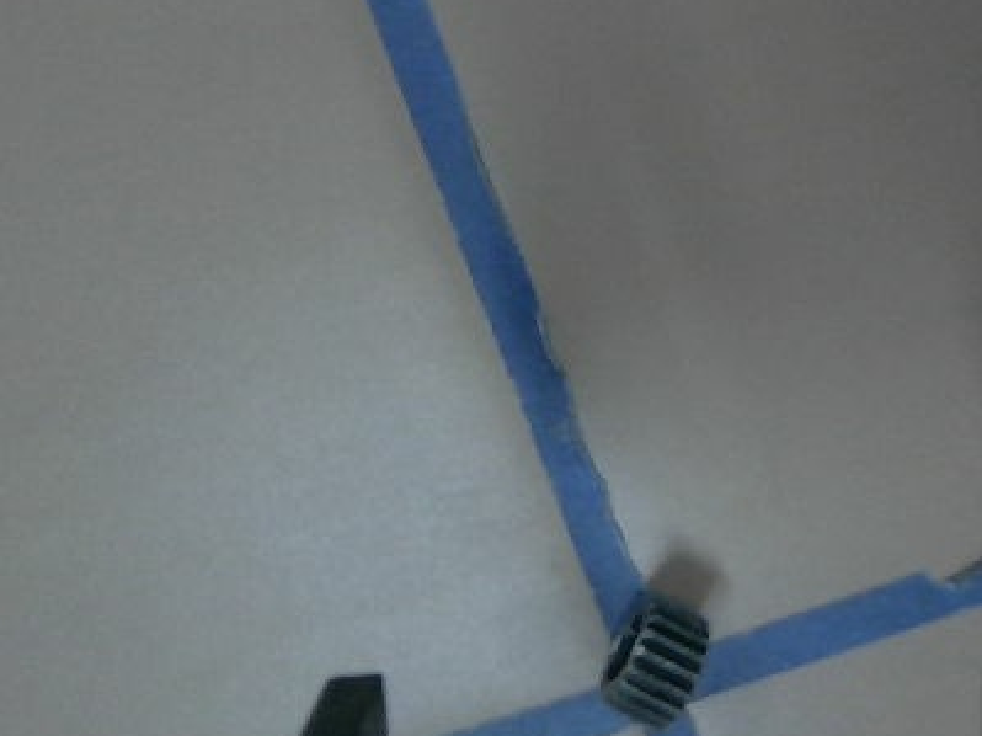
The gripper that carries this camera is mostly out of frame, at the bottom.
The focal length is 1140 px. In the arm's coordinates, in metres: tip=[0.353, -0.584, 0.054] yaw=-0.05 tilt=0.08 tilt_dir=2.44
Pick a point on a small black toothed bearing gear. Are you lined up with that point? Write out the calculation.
Small black toothed bearing gear: at (658, 651)
Spot straight below the gripper: (677, 589)
Error right in the image ~ -0.004 m
Error up in the image ~ -0.009 m
Image right, in the arm's axes = (cos(yaw), sin(yaw)) = (cos(-0.05), sin(-0.05)) = (0.999, -0.050)
Image up, in the arm's axes = (-sin(yaw), cos(yaw)) = (0.050, 0.999)
Move = error right * image right + error up * image up = -0.004 * (0.999, -0.050) + (-0.009) * (0.050, 0.999) = (-0.004, -0.009) m
Target = tip + move = (0.353, -0.584) + (-0.004, -0.009) = (0.349, -0.593) m
Length of the move = sqrt((-0.004)**2 + (-0.009)**2) = 0.010 m
Lined up (within 0.02 m)? 0.010 < 0.02, so yes
